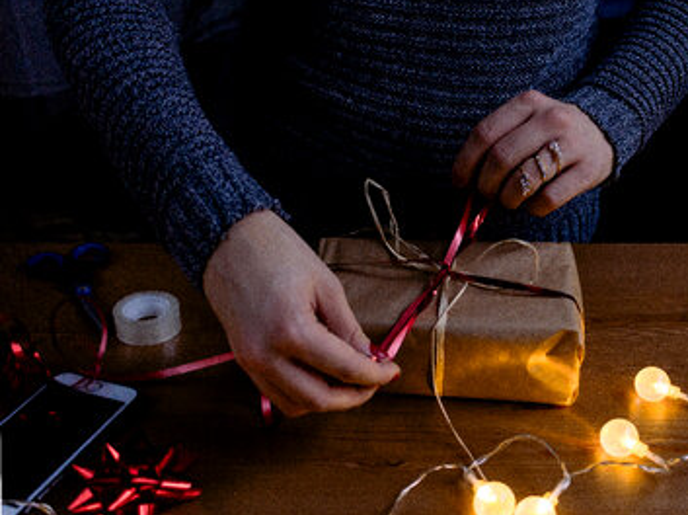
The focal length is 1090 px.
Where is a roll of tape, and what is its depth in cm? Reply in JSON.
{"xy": [147, 318], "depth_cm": 91.0}
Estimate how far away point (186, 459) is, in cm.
78.8
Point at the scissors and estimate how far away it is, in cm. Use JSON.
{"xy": [73, 274], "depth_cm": 96.9}
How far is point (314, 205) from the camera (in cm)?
106.1
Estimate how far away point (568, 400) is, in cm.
84.6
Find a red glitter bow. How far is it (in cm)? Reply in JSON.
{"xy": [127, 492], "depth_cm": 75.3}
